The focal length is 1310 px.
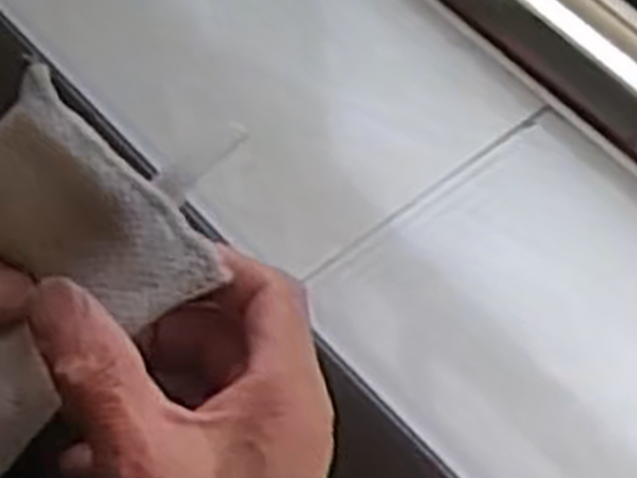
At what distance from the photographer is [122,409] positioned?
368mm

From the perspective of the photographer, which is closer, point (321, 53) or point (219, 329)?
point (219, 329)

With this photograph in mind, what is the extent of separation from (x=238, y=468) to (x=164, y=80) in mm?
313

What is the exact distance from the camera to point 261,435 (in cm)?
37.4

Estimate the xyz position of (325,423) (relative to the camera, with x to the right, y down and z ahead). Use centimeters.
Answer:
(0.2, 5.4, 38.3)

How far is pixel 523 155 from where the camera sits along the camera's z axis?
57.7cm

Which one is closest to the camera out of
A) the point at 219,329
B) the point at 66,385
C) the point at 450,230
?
the point at 66,385

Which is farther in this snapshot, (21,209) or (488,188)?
(488,188)

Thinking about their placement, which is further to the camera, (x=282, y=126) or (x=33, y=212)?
(x=282, y=126)

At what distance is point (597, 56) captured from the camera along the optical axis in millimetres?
444

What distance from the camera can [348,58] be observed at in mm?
612

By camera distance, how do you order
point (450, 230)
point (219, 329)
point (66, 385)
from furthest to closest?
1. point (450, 230)
2. point (219, 329)
3. point (66, 385)

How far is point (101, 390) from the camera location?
1.213ft

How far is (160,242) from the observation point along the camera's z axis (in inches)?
16.19

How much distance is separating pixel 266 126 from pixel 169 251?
0.208 metres

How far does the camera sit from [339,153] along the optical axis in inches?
23.84

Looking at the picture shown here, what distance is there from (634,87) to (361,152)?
0.189 m

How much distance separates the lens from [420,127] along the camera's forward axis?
594 millimetres

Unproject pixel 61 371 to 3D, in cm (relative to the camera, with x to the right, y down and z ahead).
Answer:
(-7.2, 3.7, 37.4)

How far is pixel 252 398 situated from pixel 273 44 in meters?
0.274

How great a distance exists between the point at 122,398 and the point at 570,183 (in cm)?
26.2

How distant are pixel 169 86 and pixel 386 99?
11.1 cm

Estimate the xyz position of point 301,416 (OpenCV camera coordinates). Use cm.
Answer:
(-0.5, 5.1, 38.0)
